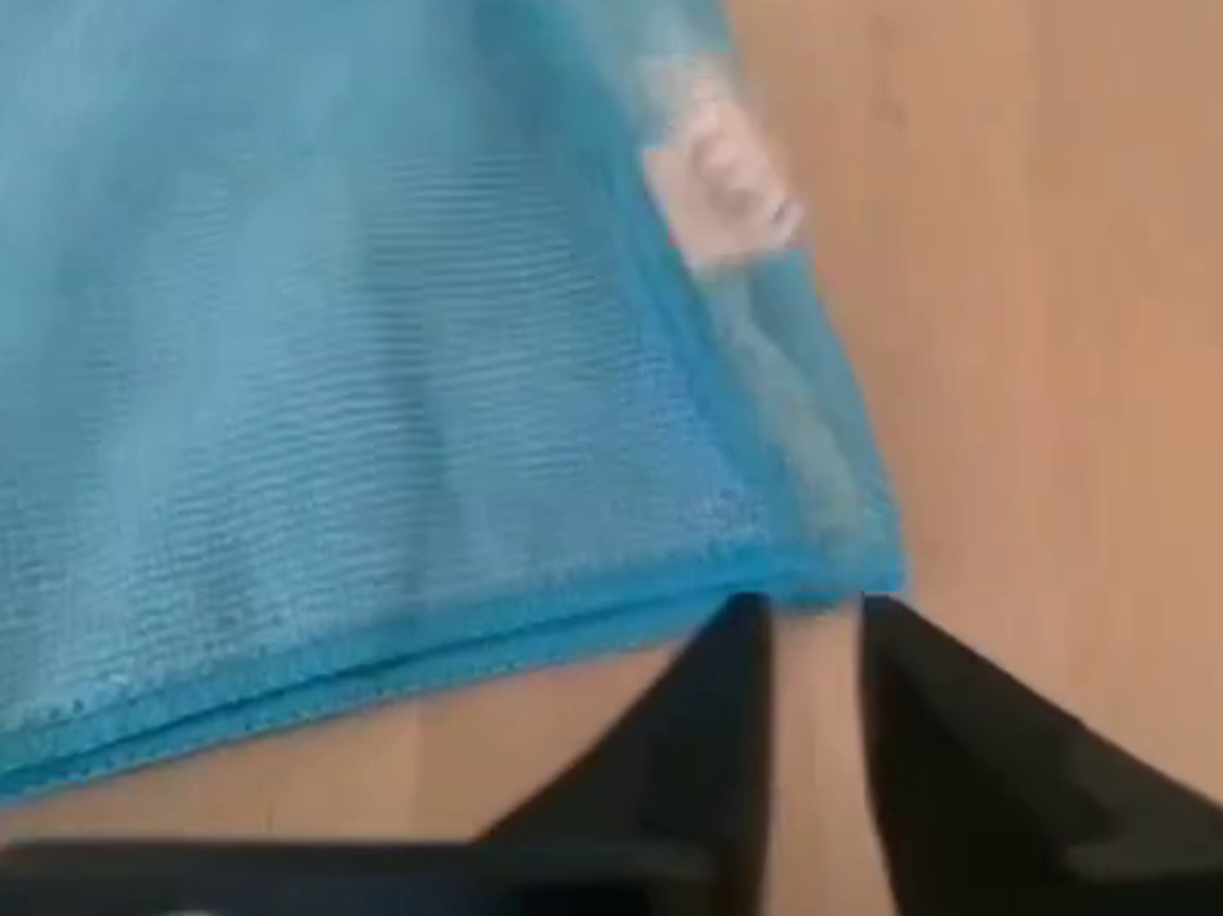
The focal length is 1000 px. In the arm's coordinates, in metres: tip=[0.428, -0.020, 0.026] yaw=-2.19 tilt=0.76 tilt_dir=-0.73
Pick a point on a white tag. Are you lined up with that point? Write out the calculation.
White tag: pixel (734, 185)
Spot straight below the gripper: (767, 728)
Offset right in the image ≈ -0.006 m
Offset up in the image ≈ 0.089 m
Image right, in the arm's axes = (cos(yaw), sin(yaw)) = (cos(-2.19), sin(-2.19)) = (-0.580, -0.814)
Image up, in the arm's axes = (-sin(yaw), cos(yaw)) = (0.814, -0.580)
Move = offset right × image right + offset up × image up = -0.006 × (-0.580, -0.814) + 0.089 × (0.814, -0.580) = (0.076, -0.047) m
Goal = tip + move = (0.428, -0.020) + (0.076, -0.047) = (0.504, -0.067) m
Distance to move = √(0.076² + (-0.047)²) = 0.089 m
Lined up (within 0.02 m)? 0.089 ≥ 0.02, so no
